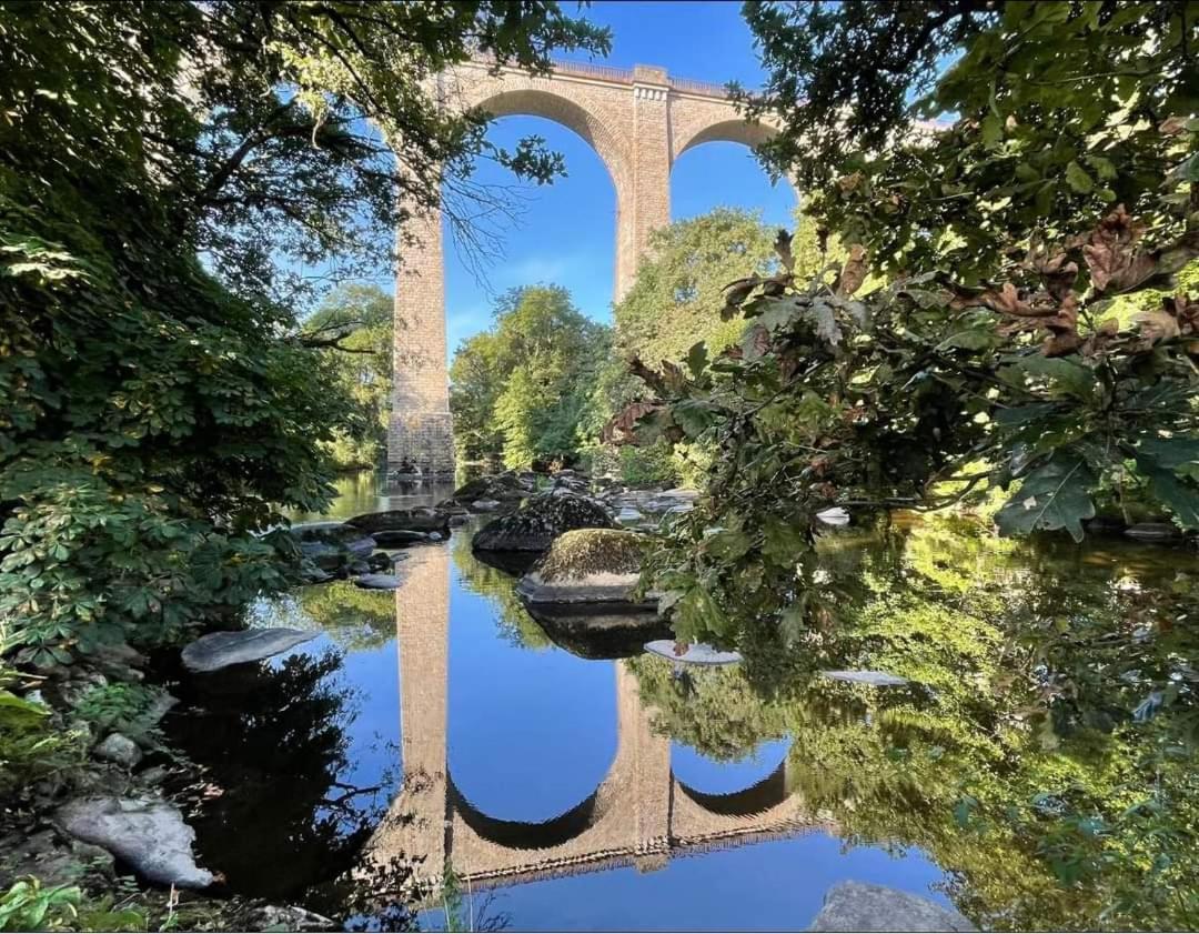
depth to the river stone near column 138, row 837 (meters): 2.79
